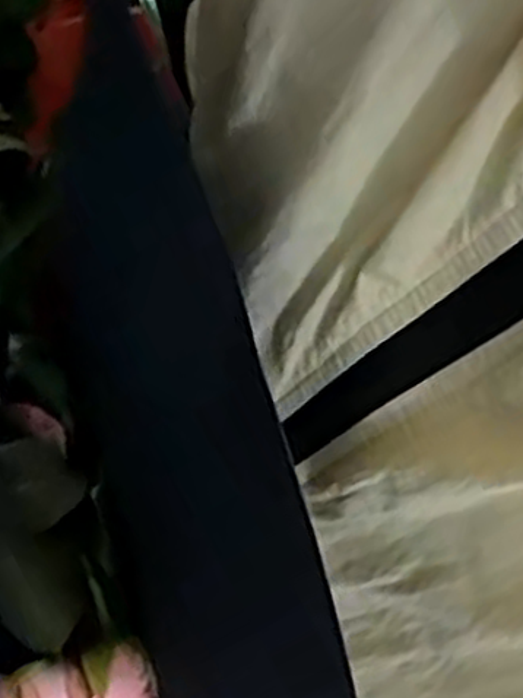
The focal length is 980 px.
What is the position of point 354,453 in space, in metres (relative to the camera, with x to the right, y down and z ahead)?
(0.026, 0.030, 0.280)

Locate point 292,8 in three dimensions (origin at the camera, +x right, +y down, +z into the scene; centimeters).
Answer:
(0.7, -8.3, 26.1)

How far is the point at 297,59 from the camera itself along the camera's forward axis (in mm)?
266

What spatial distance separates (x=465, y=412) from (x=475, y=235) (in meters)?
0.042

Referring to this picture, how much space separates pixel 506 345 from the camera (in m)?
0.234

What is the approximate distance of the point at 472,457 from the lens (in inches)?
9.31

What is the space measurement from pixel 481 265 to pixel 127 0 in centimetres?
47.1

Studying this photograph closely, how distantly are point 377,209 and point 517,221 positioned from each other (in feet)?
0.142

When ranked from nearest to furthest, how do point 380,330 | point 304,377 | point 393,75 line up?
point 393,75
point 380,330
point 304,377

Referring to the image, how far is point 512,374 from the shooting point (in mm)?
229

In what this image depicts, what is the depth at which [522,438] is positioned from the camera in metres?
0.222

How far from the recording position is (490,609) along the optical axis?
0.849ft

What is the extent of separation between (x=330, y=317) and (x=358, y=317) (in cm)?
1.1

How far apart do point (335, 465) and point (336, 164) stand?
0.086m

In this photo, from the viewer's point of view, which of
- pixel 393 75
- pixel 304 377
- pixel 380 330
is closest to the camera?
pixel 393 75

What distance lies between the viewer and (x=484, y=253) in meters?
0.234

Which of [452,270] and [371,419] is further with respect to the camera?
[371,419]

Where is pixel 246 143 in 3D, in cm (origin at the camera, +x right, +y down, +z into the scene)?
(-0.5, -5.9, 30.2)

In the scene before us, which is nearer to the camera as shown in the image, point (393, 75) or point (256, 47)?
point (393, 75)

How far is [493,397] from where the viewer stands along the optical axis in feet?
0.772

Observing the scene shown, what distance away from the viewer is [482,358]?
24.1cm

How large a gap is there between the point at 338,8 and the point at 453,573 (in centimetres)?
14.6

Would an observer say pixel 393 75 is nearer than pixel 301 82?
Yes
